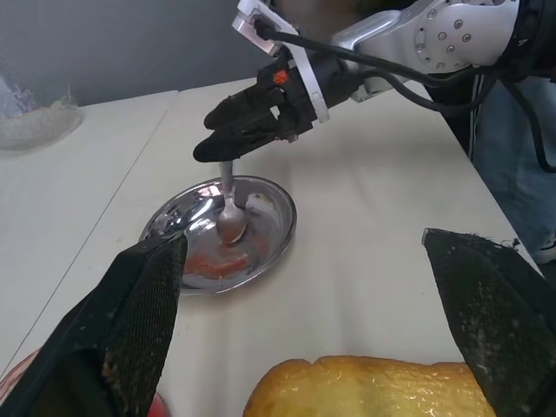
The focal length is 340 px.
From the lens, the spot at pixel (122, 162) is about 473 millimeters away.
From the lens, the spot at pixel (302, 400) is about 183 millimeters away.
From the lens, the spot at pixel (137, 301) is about 67 millimeters away.
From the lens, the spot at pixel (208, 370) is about 226 millimeters away.
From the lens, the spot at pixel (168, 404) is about 214 millimeters away.
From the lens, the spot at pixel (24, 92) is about 683 millimeters away.
